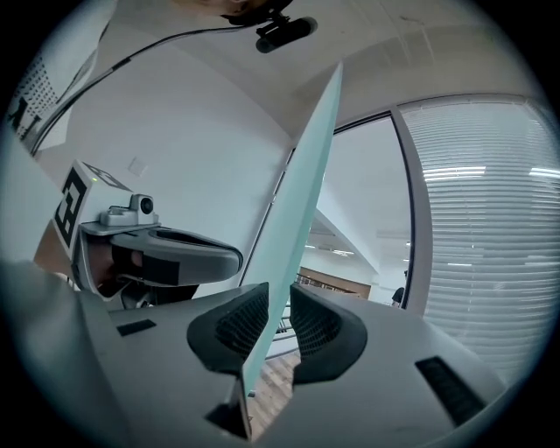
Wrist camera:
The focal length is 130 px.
Input: Estimate how far from the lens pixel [190, 270] is. I need it in centimeters.
Output: 7.8 centimeters.
Input: Find the depth of pixel [186, 246]. I need it in centimeters.
Output: 8.4 centimeters.
Input: Quick one: pixel [237, 268] or pixel [170, 266], which is farther out from the camera?
Output: Pixel [237, 268].
Input: Report the depth value at pixel [173, 249]. I need it in centimeters.
Output: 7.5 centimeters.
Input: I want to know how far pixel [212, 262] is from the camera. I need it in centimeters.
Output: 9.0 centimeters.
